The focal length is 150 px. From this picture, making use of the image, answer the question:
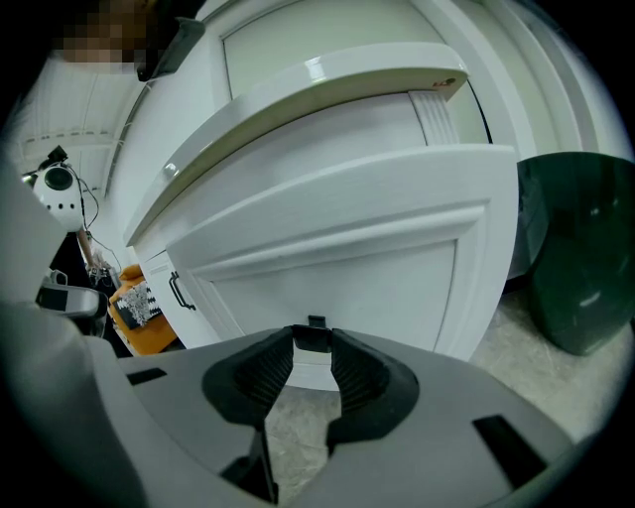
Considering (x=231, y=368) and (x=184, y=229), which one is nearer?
(x=231, y=368)

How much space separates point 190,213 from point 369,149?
0.323m

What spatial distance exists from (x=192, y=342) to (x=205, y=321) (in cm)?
28.3

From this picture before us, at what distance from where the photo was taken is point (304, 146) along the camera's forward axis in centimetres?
15.8

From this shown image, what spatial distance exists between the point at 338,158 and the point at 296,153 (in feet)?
0.176

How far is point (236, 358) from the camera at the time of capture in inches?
2.28

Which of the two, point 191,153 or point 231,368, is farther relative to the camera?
point 191,153

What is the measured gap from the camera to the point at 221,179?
0.646 ft

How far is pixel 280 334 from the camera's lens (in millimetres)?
94

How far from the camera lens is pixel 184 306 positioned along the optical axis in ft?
1.144

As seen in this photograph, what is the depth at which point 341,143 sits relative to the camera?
0.485 ft

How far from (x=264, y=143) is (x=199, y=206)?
0.541 ft

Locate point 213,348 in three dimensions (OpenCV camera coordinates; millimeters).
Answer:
(-54, 49, 63)

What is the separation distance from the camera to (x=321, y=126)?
0.145 m

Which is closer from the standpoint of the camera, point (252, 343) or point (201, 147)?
point (252, 343)

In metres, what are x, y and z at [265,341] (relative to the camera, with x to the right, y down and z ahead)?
(-0.030, 0.051, 0.080)

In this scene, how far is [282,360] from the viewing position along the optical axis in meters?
0.090
